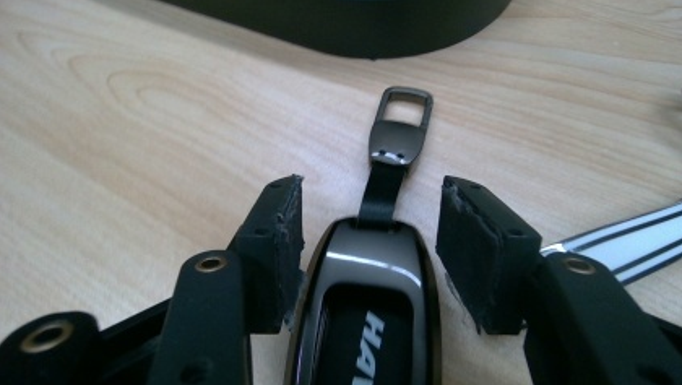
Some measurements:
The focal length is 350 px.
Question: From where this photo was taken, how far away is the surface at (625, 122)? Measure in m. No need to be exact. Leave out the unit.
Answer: 0.14

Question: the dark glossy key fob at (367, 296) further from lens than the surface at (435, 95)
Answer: No

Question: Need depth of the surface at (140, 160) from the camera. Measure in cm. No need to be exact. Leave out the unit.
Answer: 15

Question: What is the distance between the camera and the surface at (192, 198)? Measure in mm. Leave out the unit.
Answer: 137

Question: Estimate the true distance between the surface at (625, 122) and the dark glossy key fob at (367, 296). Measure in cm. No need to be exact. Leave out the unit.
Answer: 13

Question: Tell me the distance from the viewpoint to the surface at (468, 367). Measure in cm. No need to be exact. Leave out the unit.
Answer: 10

